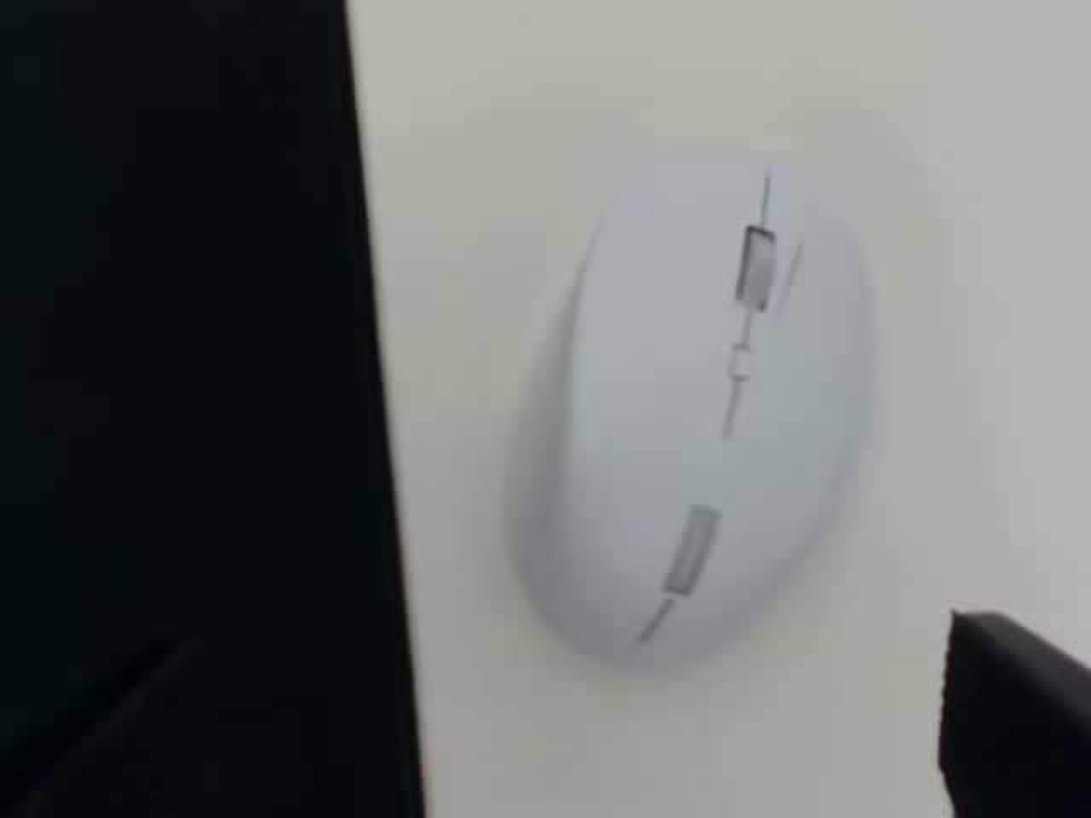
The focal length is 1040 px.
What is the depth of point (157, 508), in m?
0.189
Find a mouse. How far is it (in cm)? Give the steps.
Location: (687, 285)
Endpoints: (613, 659), (777, 165)
Apparent span = √((777 - 613)² + (659 - 165)²) = 521 px
True span ≈ 10.5 cm
Depth = focal length · true span / apparent span = 1040 · 10.5 / 521 = 21.0 cm
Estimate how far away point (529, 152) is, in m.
0.192
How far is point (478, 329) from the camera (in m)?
0.196
